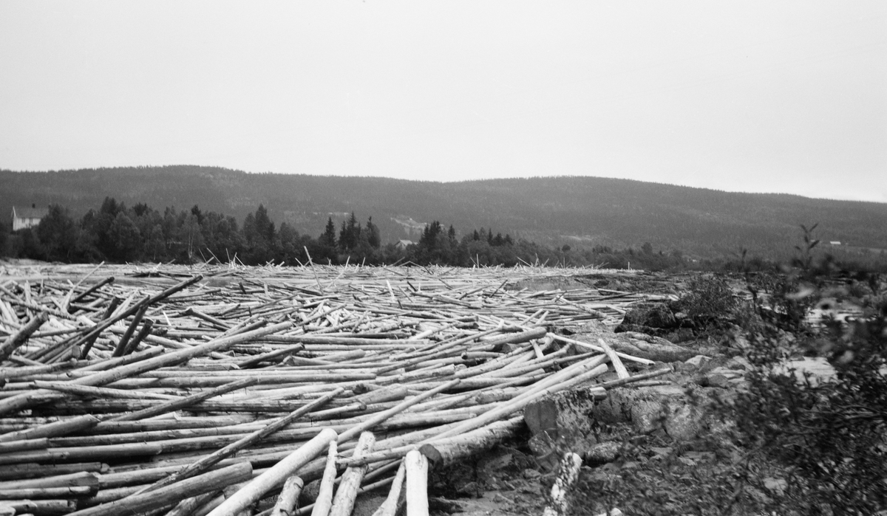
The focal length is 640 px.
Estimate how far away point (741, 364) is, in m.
5.133
